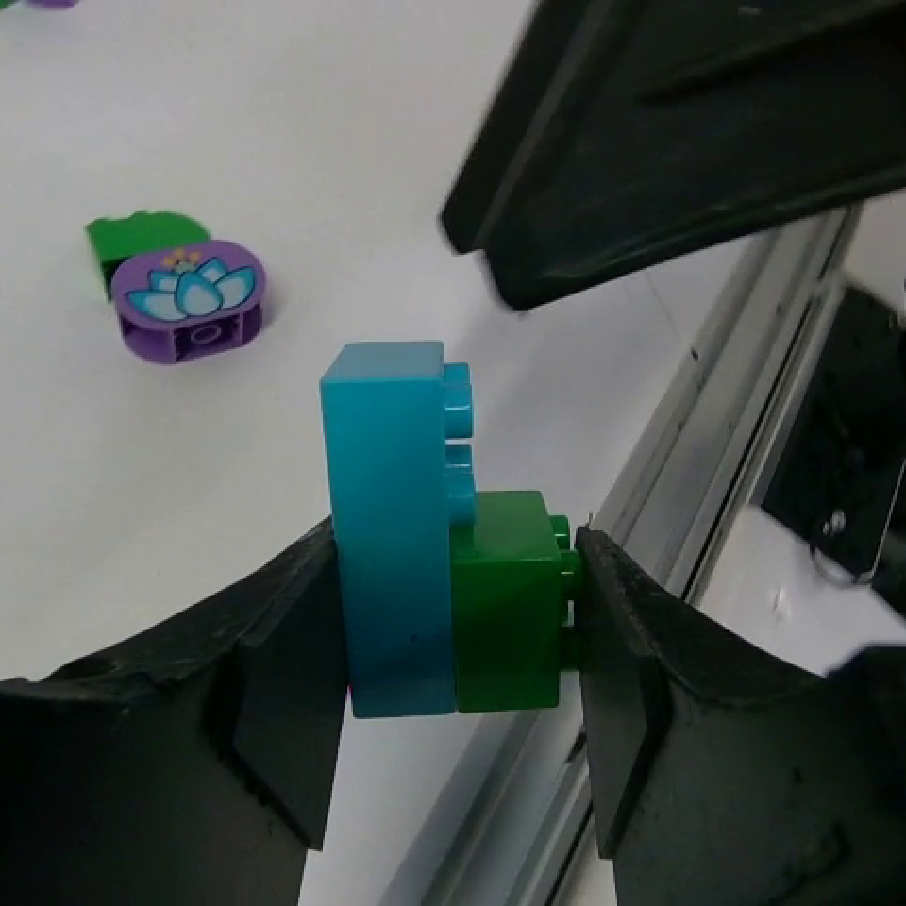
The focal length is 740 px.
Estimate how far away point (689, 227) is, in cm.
11.1
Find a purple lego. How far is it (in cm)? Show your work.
Position in the image: (187, 302)
Edges: (120, 316), (264, 287)
Size in pixels = √((264 − 120)² + (316 − 287)²) = 147 px
True size ≈ 5.9 cm
Distance = focal length × true size / size in pixels = 740 × 5.9 / 147 = 29.7 cm
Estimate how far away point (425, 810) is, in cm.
29.6
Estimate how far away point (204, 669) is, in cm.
7.4
